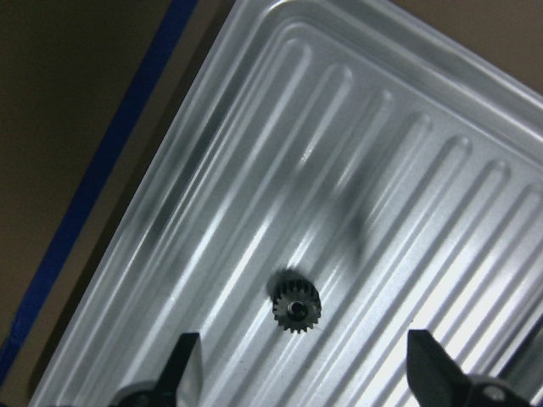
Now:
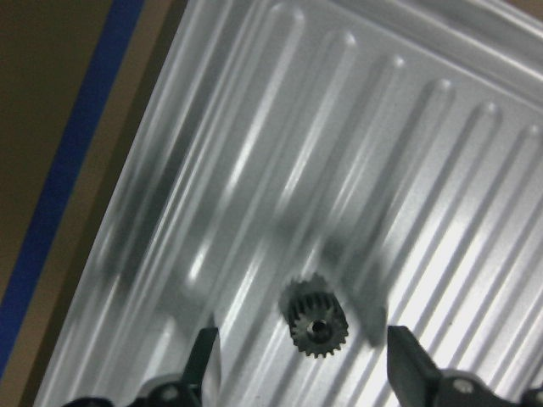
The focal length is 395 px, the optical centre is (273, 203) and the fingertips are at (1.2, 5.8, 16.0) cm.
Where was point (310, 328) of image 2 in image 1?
[290, 307]
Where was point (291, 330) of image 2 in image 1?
[273, 307]
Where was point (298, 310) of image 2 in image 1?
[281, 291]
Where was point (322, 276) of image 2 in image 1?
[305, 267]
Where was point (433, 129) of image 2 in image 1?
[412, 153]
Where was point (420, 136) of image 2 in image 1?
[399, 159]
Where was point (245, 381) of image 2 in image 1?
[232, 347]
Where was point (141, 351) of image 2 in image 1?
[150, 310]
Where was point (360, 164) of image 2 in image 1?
[346, 176]
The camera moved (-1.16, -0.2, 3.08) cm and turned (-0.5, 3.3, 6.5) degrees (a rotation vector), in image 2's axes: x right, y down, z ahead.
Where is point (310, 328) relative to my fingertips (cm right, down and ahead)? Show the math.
In image 1: (290, 307)
Lens distortion: small
With the camera's turn undone = (290, 307) rotated by (0.5, -3.3, -6.5) degrees = (279, 302)
Shift in x = 279 − 310 = -31 px
Pixels from centre = 279 − 273 = 6 px
Depth = (focal length × move right − pixels from centre × move ahead) / shift = (395 × (-1.16) − 6 × 3.08) / (-31) = (-458.2 − 18.48) / (-31) = -476.68 / (-31) = 15.4 cm
Right of the camera = (x − centre x) × depth / focal length = (310 − 273) × 15.4 / 395 = 1.4 cm
Down from the camera = (y − centre y) × depth / focal length = (328 − 203) × 15.4 / 395 = 4.9 cm
Offset = (right, down, depth) − fingertips = (1.4, 4.9, 15.4) − (1.2, 5.8, 16.0) = (0.2, -0.9, -0.6) cm
Between the fingers? yes
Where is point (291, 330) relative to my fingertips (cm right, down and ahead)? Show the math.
In image 1: (273, 307)
Lens distortion: small
With the camera's turn undone = (273, 307) rotated by (0.5, -3.3, -6.5) degrees = (262, 304)
Shift in x = 262 − 291 = -29 px
Pixels from centre = 262 − 273 = -11 px
Depth = (focal length × move right − pixels from centre × move ahead) / shift = (395 × (-1.16) − (-11) × 3.08) / (-29) = (-458.2 − (-33.88)) / (-29) = -424.32 / (-29) = 14.6 cm
Right of the camera = (x − centre x) × depth / focal length = (291 − 273) × 14.6 / 395 = 0.7 cm
Down from the camera = (y − centre y) × depth / focal length = (330 − 203) × 14.6 / 395 = 4.7 cm
Offset = (right, down, depth) − fingertips = (0.7, 4.7, 14.6) − (1.2, 5.8, 16.0) = (-0.5, -1.1, -1.4) cm
Between the fingers? maybe
